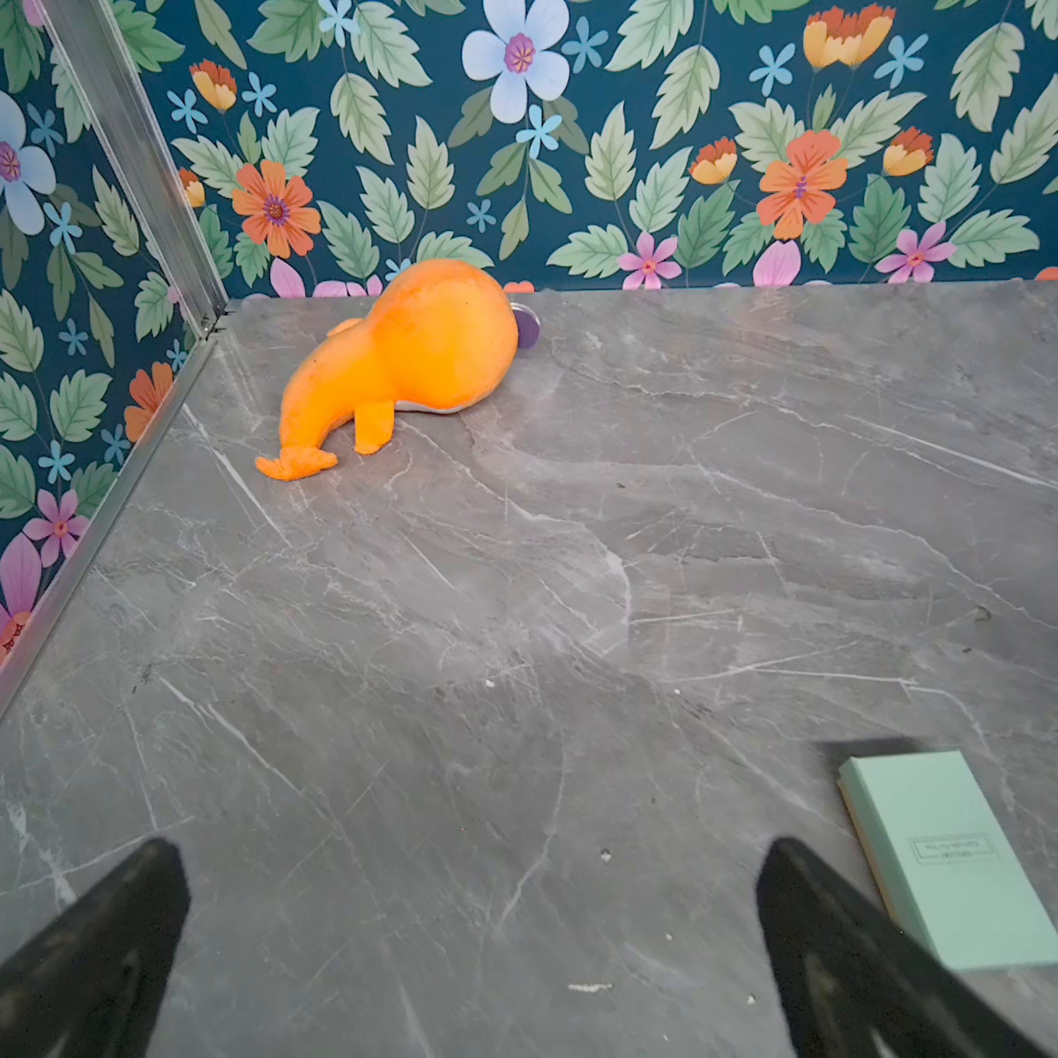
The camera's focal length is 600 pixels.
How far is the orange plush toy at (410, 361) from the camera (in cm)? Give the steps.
Actual size ≈ 21.9 cm
Opposite edges: (269, 476), (501, 288)
Size in pixels = sqrt((501 - 269)^2 + (476 - 288)^2) = 299 px
Distance from the camera = focal length * actual size / size in pixels = 600 * 21.9 / 299 = 43.9 cm
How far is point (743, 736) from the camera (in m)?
0.32
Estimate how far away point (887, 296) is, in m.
0.54
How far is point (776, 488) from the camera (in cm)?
41.7
